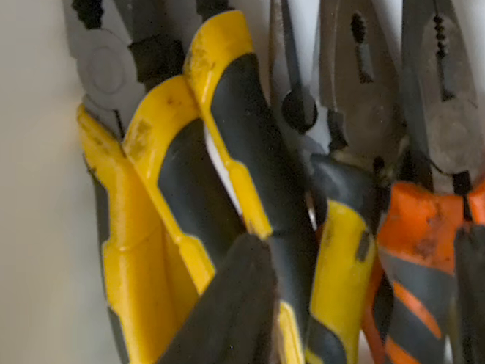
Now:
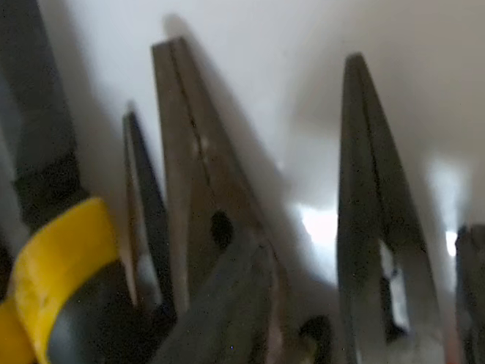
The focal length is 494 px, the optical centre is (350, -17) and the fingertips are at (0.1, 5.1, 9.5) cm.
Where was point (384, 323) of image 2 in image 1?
[440, 89]
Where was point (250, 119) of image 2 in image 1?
out of view
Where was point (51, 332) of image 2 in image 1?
[215, 89]
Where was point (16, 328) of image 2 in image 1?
[189, 92]
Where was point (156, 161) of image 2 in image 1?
out of view
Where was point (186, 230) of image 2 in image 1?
[335, 22]
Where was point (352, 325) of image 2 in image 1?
[419, 91]
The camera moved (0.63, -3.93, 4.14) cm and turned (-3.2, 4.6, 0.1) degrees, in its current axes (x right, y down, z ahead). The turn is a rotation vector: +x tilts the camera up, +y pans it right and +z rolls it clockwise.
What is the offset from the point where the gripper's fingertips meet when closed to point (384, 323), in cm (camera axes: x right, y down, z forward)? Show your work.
Match in image 1: (440, 89)
Lens distortion: small
With the camera's turn undone = (440, 89) rotated by (3.2, -4.6, -0.1) degrees = (399, 59)
Parallax in y = 59 - 323 = -264 px
Pixels from centre = 59 - (-17) = 76 px
Depth = (focal length * move down - pixels from centre * move ahead) / parallax = (494 * (-3.93) - 76 * 4.14) / (-264) = (-1941.42 - 314.64) / (-264) = -2256.06 / (-264) = 8.5 cm
Right of the camera ~ 0.6 cm
Down from the camera ~ 5.5 cm
Offset = (right, down, depth) - fingertips = (0.6, 5.5, 8.5) - (0.1, 5.1, 9.5) = (0.5, 0.4, -1.0) cm
Would closing now pinch that exact spot? yes
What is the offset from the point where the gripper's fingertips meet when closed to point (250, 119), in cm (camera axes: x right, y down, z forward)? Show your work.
Match in image 1: out of view, so can't triangulate
Depth by eye ~ 10.0 cm
Right of the camera ~ -2.0 cm
Down from the camera ~ 2.6 cm
Offset = (right, down, depth) - fingertips = (-2.0, 2.6, 10.0) - (0.1, 5.1, 9.5) = (-2.1, -2.5, 0.5) cm
Would closing now pinch that exact spot? no
